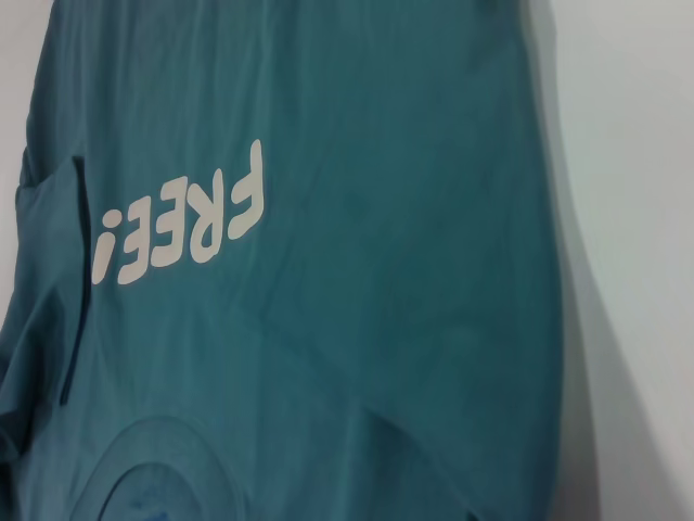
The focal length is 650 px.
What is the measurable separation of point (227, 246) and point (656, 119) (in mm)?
213

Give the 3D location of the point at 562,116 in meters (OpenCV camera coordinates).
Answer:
(0.071, -0.050, 0.226)

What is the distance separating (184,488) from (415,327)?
0.16 m

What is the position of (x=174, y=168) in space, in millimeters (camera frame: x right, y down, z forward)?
(-109, -58, 400)

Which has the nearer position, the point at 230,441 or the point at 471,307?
the point at 471,307

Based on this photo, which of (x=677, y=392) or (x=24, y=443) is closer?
(x=677, y=392)

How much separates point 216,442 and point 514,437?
6.23 inches

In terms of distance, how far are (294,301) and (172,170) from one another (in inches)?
6.10

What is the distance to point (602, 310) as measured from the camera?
0.668ft

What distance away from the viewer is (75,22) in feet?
1.86

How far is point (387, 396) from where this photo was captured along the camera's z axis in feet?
0.80

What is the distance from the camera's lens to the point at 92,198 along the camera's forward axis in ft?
1.50

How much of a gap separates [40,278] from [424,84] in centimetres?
35.1

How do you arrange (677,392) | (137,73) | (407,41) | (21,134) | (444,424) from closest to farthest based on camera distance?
(677,392) < (444,424) < (407,41) < (137,73) < (21,134)

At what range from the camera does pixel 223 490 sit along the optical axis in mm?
300

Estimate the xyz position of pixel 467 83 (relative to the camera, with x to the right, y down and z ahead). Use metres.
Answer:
(0.043, -0.068, 0.247)

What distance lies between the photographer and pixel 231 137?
0.36m

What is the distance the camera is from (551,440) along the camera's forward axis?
20.0 centimetres

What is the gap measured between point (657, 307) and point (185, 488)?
23.4cm

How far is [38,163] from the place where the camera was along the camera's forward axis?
1.794 ft

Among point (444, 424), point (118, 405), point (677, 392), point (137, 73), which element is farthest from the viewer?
point (137, 73)

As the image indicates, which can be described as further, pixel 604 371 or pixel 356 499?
pixel 356 499

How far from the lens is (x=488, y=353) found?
0.22 metres
